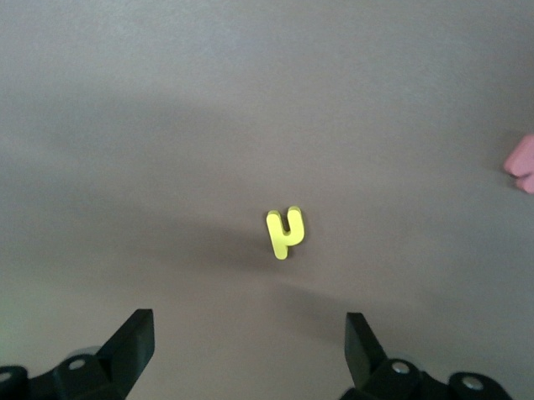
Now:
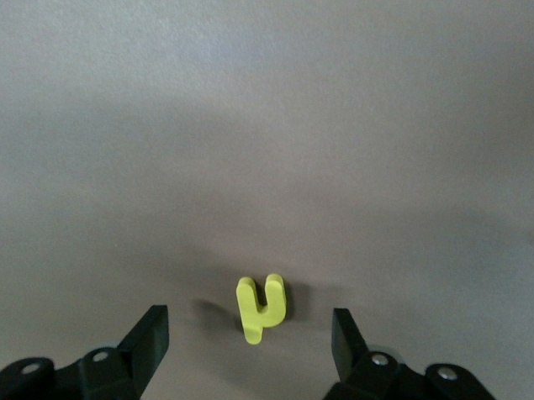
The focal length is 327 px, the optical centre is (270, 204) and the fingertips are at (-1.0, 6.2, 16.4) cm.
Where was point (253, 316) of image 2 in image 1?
[280, 237]
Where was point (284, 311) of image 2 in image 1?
[303, 232]
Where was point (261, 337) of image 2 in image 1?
[287, 253]
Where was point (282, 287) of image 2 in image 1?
[300, 215]
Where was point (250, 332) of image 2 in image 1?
[278, 250]
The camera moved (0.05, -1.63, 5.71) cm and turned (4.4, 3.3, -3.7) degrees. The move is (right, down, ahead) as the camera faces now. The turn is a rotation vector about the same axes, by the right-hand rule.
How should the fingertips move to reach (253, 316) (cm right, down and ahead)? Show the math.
Match in image 1: (280, 237)
Lens distortion: small
Without the rotation = (280, 237) rotated by (-4.4, -3.3, 3.7) degrees = (258, 263)
Parallax in y = 263 - 316 = -53 px
Pixels from centre = 263 - 204 = 59 px
Depth = (focal length · move down - pixels from centre · move ahead) / parallax = (327 · (-1.63) - 59 · 5.71) / (-53) = (-533.01 - 336.89) / (-53) = -869.9 / (-53) = 16.4 cm
Right of the camera = (x - centre x) · depth / focal length = (253 - 270) · 16.4 / 327 = -0.9 cm
Down from the camera = (y - centre y) · depth / focal length = (316 - 204) · 16.4 / 327 = 5.6 cm
Offset = (right, down, depth) - fingertips = (-0.9, 5.6, 16.4) - (-1.0, 6.2, 16.4) = (0.1, -0.6, 0.0) cm
Between the fingers? yes
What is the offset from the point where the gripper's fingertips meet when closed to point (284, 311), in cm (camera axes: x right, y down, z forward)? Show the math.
Match in image 1: (303, 232)
Lens distortion: small
Without the rotation = (303, 232) rotated by (-4.4, -3.3, 3.7) degrees = (282, 259)
Parallax in y = 259 - 311 = -52 px
Pixels from centre = 259 - 204 = 55 px
Depth = (focal length · move down - pixels from centre · move ahead) / parallax = (327 · (-1.63) - 55 · 5.71) / (-52) = (-533.01 - 314.05) / (-52) = -847.06 / (-52) = 16.3 cm
Right of the camera = (x - centre x) · depth / focal length = (284 - 270) · 16.3 / 327 = 0.7 cm
Down from the camera = (y - centre y) · depth / focal length = (311 - 204) · 16.3 / 327 = 5.3 cm
Offset = (right, down, depth) - fingertips = (0.7, 5.3, 16.3) - (-1.0, 6.2, 16.4) = (1.7, -0.9, -0.1) cm
Between the fingers? yes
